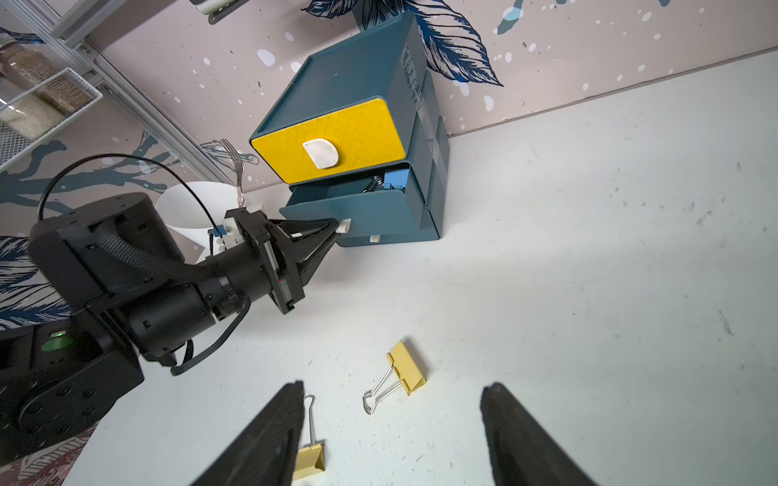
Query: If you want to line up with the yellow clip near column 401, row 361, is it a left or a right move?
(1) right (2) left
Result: 1
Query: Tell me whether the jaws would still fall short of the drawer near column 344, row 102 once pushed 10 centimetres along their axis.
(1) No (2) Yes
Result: 2
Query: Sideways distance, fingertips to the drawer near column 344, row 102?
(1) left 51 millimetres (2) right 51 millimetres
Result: 1
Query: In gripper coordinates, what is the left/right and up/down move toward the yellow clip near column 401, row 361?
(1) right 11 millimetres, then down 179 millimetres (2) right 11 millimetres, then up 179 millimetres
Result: 1
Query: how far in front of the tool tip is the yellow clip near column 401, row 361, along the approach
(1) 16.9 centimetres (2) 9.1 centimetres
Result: 1
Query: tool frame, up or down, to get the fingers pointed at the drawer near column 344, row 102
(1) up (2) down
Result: 1
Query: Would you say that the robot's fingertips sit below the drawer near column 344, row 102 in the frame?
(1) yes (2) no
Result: 1
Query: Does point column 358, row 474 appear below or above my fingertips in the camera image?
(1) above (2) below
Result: 2
